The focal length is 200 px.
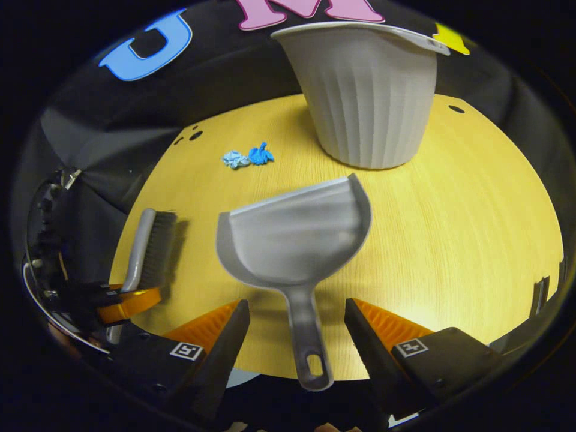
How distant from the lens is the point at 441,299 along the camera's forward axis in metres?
0.142

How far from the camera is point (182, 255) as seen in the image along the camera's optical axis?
11.05 inches

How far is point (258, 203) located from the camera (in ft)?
0.884

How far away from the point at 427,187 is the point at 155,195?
568mm

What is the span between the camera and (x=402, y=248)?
0.620 feet

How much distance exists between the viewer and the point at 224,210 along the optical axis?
303 millimetres

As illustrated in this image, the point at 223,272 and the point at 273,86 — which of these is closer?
the point at 223,272

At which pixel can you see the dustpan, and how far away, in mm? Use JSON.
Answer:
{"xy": [297, 239], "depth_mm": 233}

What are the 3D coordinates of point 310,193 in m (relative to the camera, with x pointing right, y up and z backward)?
(0.030, 0.034, -0.252)

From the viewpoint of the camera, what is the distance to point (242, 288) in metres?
0.225

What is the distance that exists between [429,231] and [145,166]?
0.908 metres

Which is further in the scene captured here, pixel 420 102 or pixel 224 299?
pixel 224 299

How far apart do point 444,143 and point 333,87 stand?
0.840 feet

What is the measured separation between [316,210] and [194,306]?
0.235m

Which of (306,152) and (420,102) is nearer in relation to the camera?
(420,102)

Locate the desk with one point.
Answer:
(477, 239)

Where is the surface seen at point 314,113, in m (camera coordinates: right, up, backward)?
(0.035, 0.161, -0.227)

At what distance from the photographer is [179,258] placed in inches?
10.97

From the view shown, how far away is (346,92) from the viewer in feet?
0.493
